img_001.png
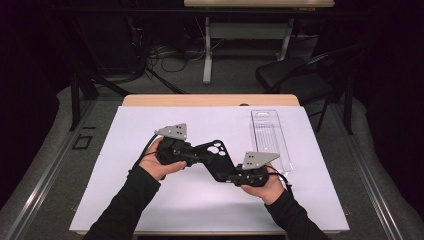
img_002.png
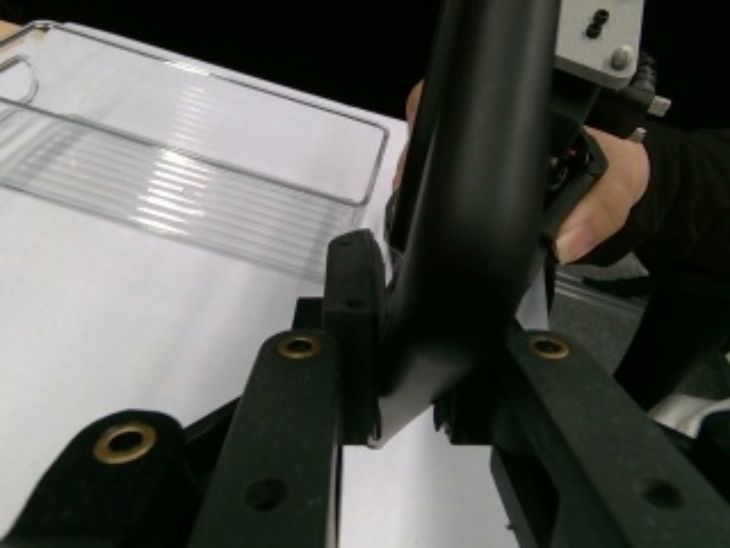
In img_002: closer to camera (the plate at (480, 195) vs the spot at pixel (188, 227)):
the plate at (480, 195)
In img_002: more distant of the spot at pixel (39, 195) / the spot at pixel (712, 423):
the spot at pixel (39, 195)
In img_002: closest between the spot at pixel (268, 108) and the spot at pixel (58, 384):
the spot at pixel (58, 384)
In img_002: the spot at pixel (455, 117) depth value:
5.9 cm
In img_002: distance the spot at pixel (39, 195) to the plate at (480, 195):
35.8 cm
